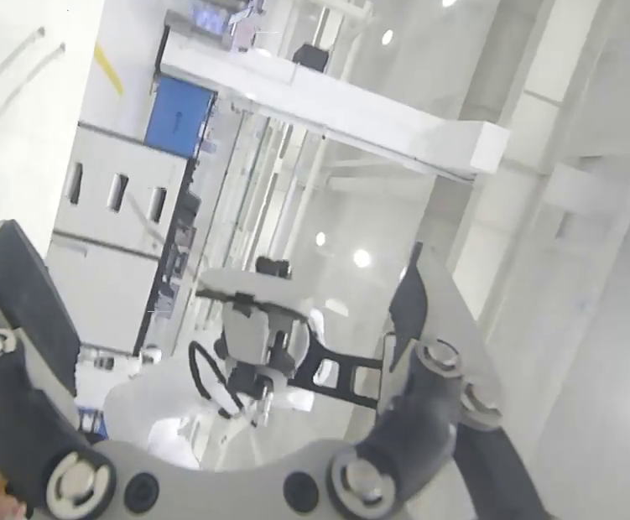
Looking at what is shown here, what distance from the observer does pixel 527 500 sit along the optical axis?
0.081m

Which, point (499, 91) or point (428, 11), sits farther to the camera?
point (428, 11)

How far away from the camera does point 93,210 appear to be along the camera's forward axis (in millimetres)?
1024

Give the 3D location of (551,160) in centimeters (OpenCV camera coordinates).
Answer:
(178.6, -79.4, 338.4)

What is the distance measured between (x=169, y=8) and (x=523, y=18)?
125.81 inches

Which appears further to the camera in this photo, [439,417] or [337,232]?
[337,232]

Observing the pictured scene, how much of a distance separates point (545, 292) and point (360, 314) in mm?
1688

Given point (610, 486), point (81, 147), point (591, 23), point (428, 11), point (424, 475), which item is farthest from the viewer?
point (428, 11)

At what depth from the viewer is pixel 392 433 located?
3.06 inches

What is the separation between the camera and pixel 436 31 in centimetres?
409.9

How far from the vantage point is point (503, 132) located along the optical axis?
10.532ft

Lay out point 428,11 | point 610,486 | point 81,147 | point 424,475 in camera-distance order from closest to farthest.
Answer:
point 424,475, point 81,147, point 610,486, point 428,11

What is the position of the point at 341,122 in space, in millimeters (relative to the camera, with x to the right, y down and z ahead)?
(233, -1204, 3390)

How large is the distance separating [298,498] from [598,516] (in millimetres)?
3302

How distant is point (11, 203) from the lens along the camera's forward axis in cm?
39.4

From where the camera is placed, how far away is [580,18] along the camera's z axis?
3196 millimetres

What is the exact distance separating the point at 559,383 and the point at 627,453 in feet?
1.703

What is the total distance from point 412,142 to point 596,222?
4.470ft

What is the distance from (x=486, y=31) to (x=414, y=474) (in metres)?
4.397

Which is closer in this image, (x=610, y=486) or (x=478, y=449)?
(x=478, y=449)

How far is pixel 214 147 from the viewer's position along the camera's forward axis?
4.886 metres

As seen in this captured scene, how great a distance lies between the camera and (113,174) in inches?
40.42

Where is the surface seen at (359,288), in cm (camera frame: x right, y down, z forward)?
(45.6, 30.5, 446.2)
